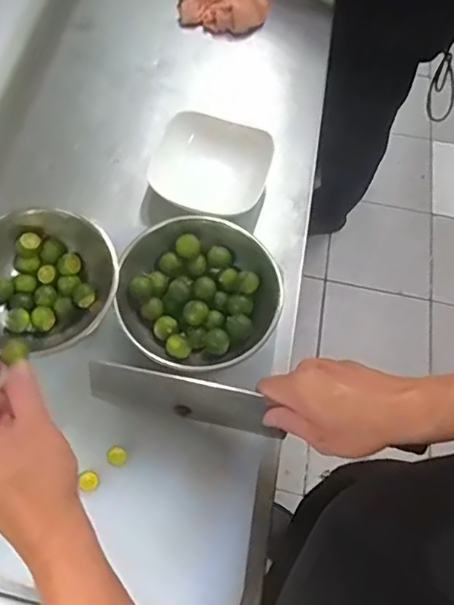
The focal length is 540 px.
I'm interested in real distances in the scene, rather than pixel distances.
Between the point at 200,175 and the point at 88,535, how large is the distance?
0.459 meters

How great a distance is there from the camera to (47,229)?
0.601 m

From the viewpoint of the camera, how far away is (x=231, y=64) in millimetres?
844

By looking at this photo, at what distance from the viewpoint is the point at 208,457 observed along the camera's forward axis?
56.4 cm

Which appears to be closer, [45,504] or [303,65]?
[45,504]

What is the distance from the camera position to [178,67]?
0.834m

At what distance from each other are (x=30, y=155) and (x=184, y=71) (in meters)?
0.290

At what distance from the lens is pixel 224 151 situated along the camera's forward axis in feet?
2.332

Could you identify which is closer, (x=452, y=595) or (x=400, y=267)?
(x=452, y=595)

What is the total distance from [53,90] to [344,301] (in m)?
1.132

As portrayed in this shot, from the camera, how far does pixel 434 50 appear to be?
1122 mm

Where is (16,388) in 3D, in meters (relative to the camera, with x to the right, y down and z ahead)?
(-0.161, 0.064, 0.394)

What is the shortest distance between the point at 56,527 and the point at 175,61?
28.11 inches

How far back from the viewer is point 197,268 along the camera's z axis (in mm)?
599

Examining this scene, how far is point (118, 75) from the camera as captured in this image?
803mm

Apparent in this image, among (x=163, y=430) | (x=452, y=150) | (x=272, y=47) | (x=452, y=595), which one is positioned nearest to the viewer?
(x=452, y=595)

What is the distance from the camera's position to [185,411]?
1.828ft

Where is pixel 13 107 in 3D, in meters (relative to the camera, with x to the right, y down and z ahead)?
(-0.299, -0.271, 0.705)

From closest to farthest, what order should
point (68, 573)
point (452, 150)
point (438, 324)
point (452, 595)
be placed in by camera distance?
point (452, 595), point (68, 573), point (438, 324), point (452, 150)

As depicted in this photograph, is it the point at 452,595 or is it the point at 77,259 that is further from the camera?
the point at 77,259

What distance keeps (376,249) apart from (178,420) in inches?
53.75

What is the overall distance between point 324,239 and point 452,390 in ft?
4.148

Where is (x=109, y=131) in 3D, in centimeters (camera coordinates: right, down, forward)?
(-17.1, -24.7, 75.0)
